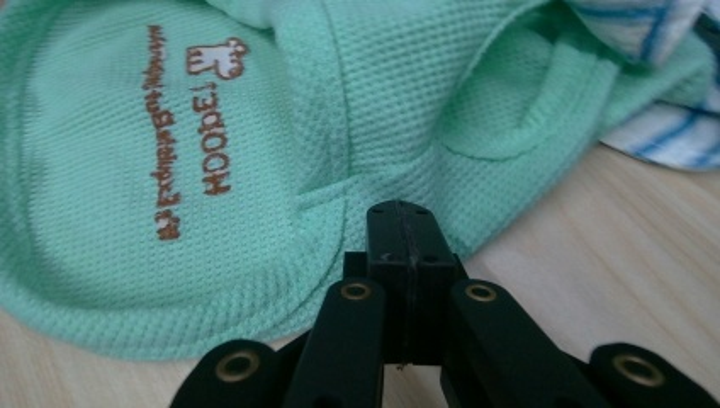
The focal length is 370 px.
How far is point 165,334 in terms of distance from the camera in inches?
4.21

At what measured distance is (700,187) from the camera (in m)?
0.116

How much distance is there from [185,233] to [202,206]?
0.034ft

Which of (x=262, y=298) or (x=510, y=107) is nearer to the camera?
(x=262, y=298)

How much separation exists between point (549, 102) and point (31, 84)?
0.667 feet

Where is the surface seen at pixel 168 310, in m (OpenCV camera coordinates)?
(-0.058, 0.032, 0.112)

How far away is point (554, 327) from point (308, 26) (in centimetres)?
10.6

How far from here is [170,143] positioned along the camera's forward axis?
0.134 metres

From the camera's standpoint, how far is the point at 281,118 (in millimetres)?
134

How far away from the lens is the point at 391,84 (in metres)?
0.108

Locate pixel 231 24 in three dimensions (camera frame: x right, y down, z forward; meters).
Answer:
(-0.053, -0.075, 0.154)

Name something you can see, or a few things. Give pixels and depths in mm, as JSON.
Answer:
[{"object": "garment", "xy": [172, 102], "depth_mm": 140}]

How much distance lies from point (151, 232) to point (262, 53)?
0.260ft

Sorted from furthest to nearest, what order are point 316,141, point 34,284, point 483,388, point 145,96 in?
point 145,96 > point 34,284 > point 316,141 > point 483,388

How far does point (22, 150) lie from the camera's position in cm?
13.9

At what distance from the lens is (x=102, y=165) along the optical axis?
0.134 meters

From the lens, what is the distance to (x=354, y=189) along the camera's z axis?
0.098 m
